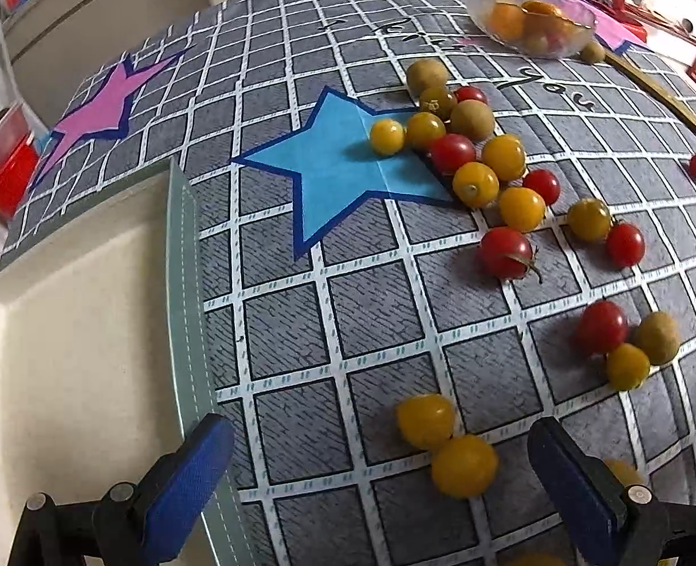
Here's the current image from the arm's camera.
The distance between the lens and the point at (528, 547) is 9.5 cm.
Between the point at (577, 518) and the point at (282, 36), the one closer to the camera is the point at (577, 518).
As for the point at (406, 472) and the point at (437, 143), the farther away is the point at (437, 143).
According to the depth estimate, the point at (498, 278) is 14.6 cm from the camera.
